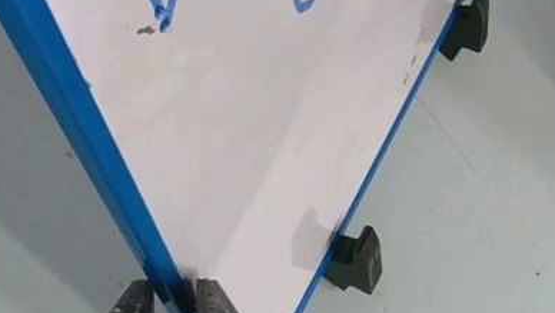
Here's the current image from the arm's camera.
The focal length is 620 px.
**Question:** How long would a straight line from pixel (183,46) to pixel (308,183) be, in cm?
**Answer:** 9.7 cm.

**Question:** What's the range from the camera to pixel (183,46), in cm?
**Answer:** 11.5 cm.

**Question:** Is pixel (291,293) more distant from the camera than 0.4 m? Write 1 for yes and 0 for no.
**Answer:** 0

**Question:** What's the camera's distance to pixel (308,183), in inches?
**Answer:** 8.0 in.

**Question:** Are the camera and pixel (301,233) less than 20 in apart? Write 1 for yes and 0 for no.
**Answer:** 1

